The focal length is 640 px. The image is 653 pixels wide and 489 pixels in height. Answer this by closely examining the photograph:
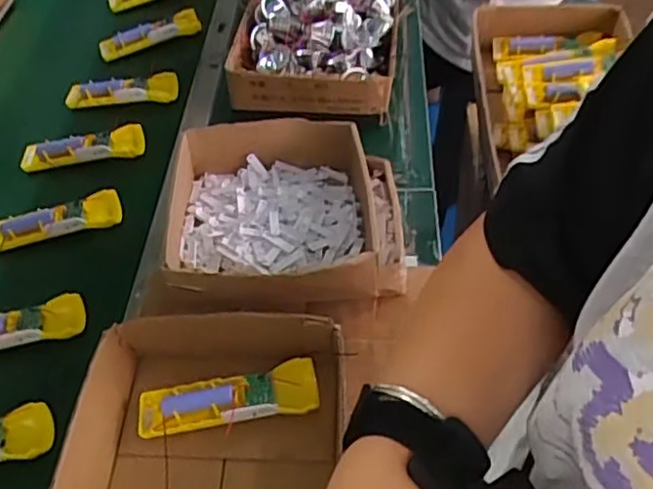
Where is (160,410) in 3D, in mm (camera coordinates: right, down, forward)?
(-150, 150, 579)

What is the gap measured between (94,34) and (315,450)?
2.746ft

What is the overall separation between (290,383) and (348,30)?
53.8 cm

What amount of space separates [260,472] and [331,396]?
0.091 m

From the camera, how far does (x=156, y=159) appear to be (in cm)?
92.7

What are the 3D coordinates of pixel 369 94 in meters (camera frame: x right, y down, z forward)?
(0.054, -0.190, 0.815)

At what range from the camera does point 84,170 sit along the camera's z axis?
0.889 metres

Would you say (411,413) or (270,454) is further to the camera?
(270,454)

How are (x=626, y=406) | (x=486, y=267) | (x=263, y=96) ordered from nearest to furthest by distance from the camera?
(x=626, y=406) → (x=486, y=267) → (x=263, y=96)

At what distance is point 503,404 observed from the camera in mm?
334

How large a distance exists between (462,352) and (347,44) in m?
0.653

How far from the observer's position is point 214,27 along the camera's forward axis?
3.445 feet

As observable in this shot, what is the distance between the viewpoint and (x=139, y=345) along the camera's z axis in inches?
24.28

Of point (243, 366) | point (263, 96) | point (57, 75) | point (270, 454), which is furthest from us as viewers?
point (57, 75)

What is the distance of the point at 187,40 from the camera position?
1.054 m

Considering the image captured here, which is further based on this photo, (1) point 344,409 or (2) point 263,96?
(2) point 263,96

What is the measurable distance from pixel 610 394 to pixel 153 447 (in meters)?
0.452

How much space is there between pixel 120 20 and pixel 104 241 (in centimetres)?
57.7

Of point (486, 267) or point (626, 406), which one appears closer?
point (626, 406)

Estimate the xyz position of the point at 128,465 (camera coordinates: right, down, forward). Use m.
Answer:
(-0.178, 0.198, 0.573)

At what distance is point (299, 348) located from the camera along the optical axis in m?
0.600

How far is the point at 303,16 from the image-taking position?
92.3cm

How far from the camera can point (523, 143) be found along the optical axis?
2.854 ft
